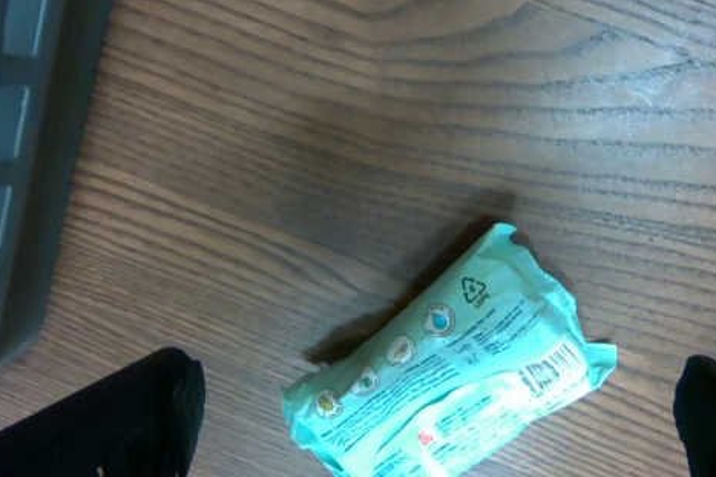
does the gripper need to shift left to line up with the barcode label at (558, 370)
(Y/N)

N.

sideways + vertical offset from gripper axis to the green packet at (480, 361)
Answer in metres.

To line the gripper up with the green packet at (480, 361) in its own frame, it should move 0.019 metres to the right and 0.068 metres down.

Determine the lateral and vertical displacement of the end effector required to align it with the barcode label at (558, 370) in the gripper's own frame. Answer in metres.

It's 0.050 metres to the right and 0.074 metres down.

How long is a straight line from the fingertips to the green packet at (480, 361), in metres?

The green packet at (480, 361) is 0.104 metres away.

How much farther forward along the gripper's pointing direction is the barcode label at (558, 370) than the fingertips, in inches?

I'd say 3.0 inches.

